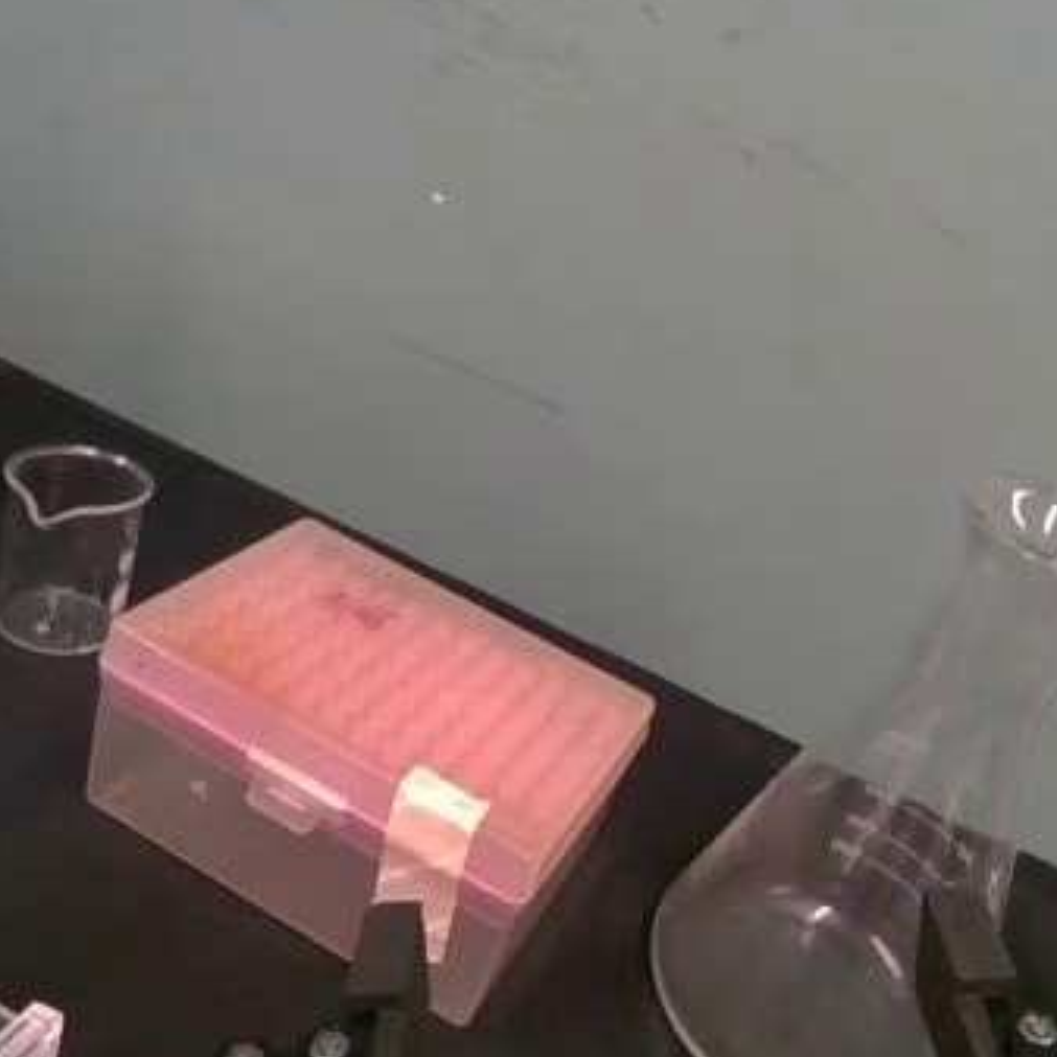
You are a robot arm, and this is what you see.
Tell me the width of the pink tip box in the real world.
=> approximately 117 mm
